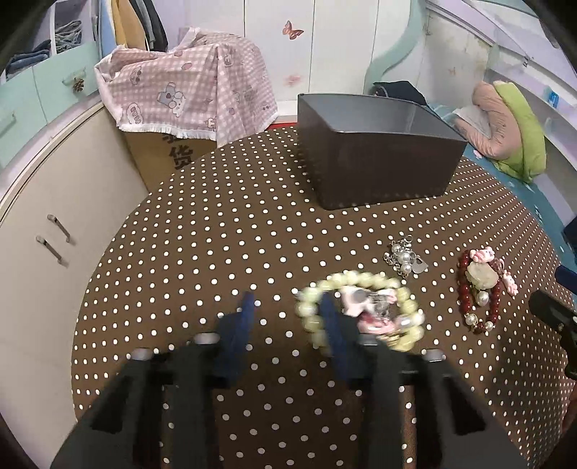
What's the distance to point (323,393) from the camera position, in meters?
approximately 0.097 m
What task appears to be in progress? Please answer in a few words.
Picking up beaded jewellery
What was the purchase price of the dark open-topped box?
The price of the box cannot be determined from the photo.
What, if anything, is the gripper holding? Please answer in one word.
Nothing
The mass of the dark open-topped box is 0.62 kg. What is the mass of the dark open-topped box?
The mass of the dark open-topped box is 0.62 kg.
